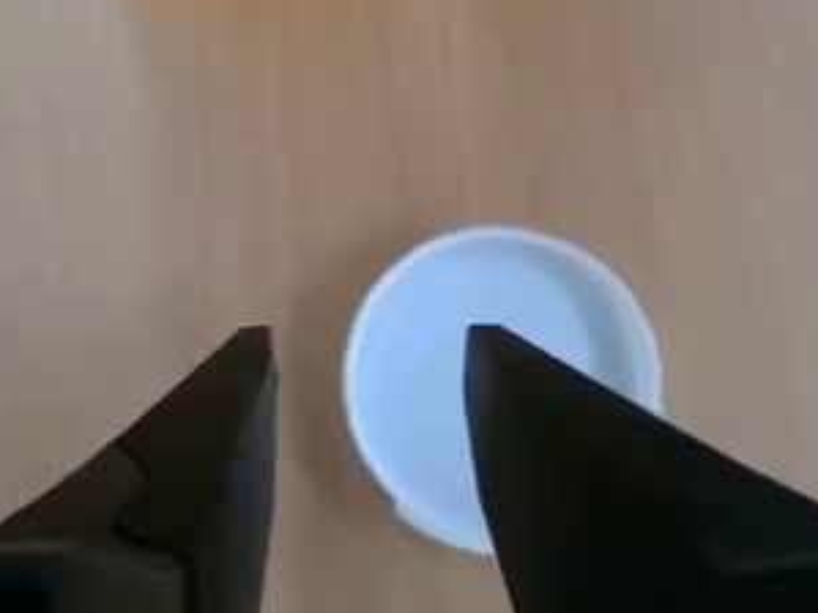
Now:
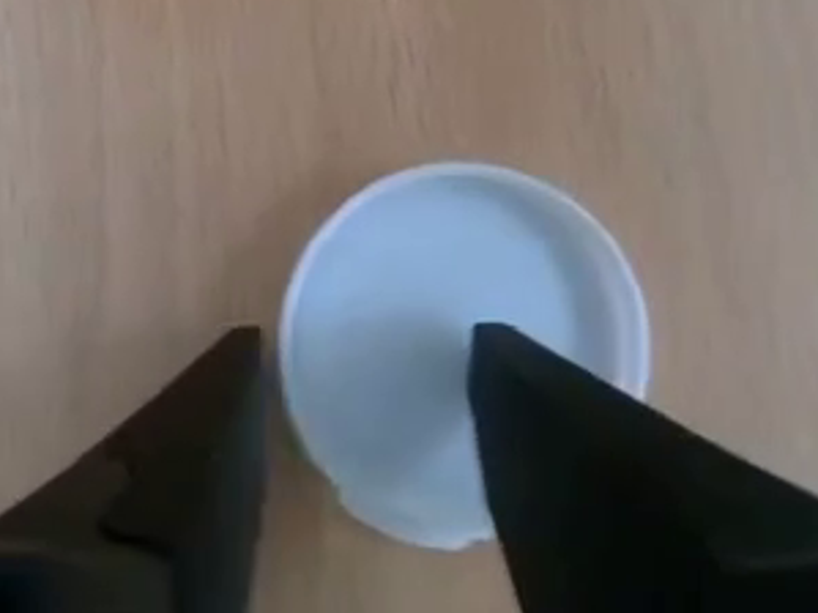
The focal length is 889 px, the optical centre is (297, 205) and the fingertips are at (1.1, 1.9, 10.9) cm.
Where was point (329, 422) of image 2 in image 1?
[388, 444]
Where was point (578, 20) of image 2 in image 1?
[610, 109]
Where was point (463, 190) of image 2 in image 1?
[507, 250]
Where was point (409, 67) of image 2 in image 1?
[465, 146]
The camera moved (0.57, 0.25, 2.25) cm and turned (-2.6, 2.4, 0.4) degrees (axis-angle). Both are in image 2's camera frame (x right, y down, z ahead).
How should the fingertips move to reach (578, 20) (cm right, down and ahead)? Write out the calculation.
Same point in image 1: (610, 109)
Lens distortion: small
With the camera's turn undone = (610, 109) rotated by (2.6, -2.4, -0.4) degrees = (570, 68)
Shift in y = 68 - 20 = 48 px
Pixels from centre = 68 - 205 = -137 px
Depth = (focal length × move down - pixels from centre × move ahead) / shift = (889 × 0.25 - (-137) × 2.25) / 48 = (222.25 - (-308.25)) / 48 = 530.5 / 48 = 11.1 cm
Right of the camera = (x - centre x) × depth / focal length = (578 - 297) × 11.1 / 889 = 3.5 cm
Down from the camera = (y - centre y) × depth / focal length = (20 - 205) × 11.1 / 889 = -2.3 cm
From the fingertips = (right, down, depth) - fingertips = (3.5, -2.3, 11.1) - (1.1, 1.9, 10.9) = (2.4, -4.2, 0.2) cm
Is that point where the fingertips would close? no
